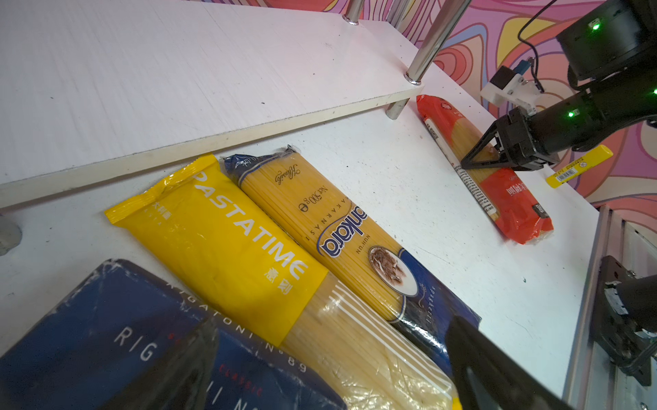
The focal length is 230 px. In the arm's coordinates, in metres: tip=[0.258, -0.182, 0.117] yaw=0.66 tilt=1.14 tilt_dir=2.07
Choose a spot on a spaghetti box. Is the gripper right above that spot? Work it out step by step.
Spaghetti box: pixel (131, 345)
Going straight down, the gripper lands at: (290, 353)
Gap right in the picture ≈ -0.080 m
Gap up in the picture ≈ -0.001 m
Picture right, in the arm's axes = (cos(yaw), sin(yaw)) = (cos(0.66), sin(0.66)) = (0.790, 0.613)
Picture up, in the arm's axes = (-sin(yaw), cos(yaw)) = (-0.613, 0.790)
Move = gap right × picture right + gap up × picture up = -0.080 × (0.790, 0.613) + (-0.001) × (-0.613, 0.790) = (-0.063, -0.050) m
New position = tip + move = (0.258, -0.182) + (-0.063, -0.050) = (0.195, -0.232) m
Distance to move = √((-0.063)² + (-0.050)²) = 0.080 m
Lined up (within 0.02 m)? 0.080 ≥ 0.02, so no
